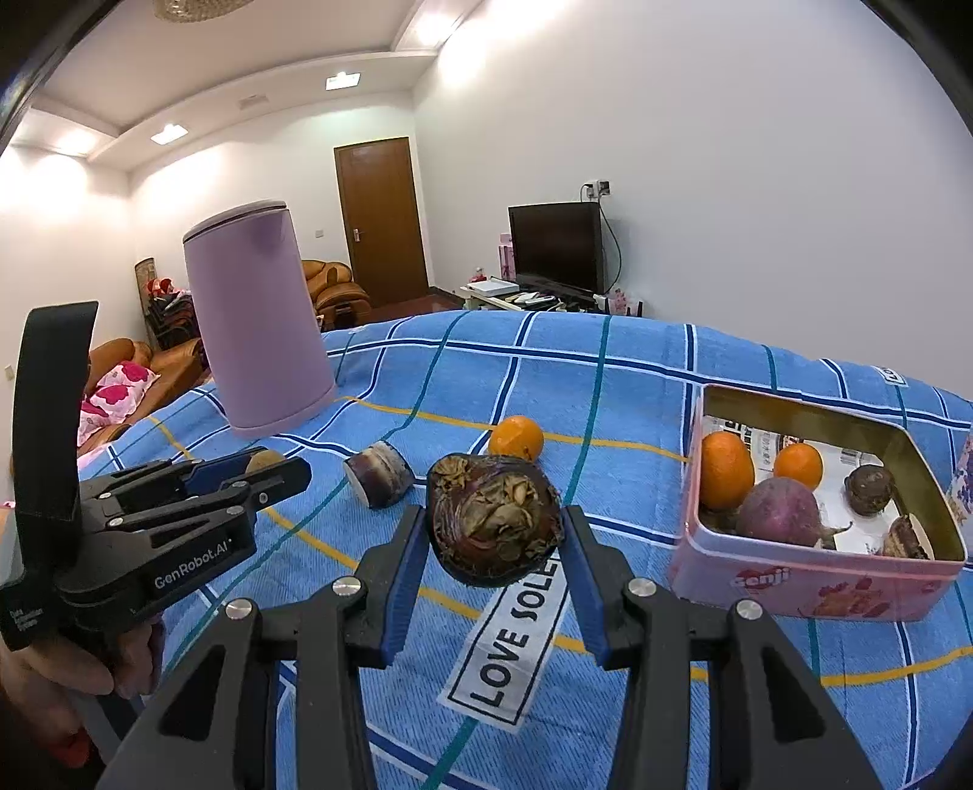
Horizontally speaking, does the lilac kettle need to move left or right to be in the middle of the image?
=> right
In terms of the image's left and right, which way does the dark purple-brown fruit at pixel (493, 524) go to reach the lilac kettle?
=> left
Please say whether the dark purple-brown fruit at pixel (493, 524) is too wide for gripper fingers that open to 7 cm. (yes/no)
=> no
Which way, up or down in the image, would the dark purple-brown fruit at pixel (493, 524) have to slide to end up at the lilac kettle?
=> up
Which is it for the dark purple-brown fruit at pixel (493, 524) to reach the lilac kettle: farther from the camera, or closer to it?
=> farther
